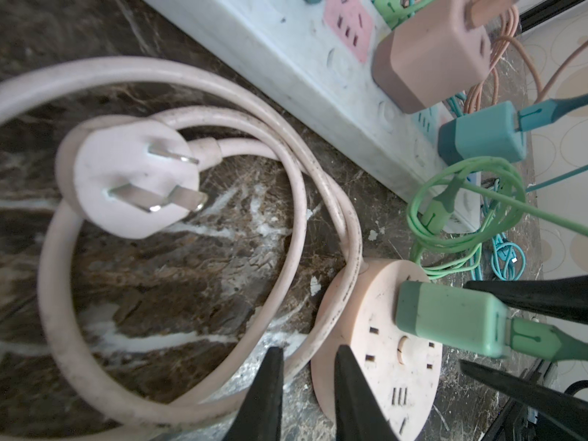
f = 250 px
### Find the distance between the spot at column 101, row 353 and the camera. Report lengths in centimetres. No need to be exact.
The depth is 9 cm.

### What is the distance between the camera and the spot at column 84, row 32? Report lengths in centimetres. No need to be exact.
Looks like 9 cm.

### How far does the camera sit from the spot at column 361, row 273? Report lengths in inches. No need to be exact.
5 in.

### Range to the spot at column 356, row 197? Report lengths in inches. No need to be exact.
Somewhere near 7 in.

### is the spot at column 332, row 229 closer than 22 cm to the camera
yes

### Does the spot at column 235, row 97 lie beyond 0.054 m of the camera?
yes

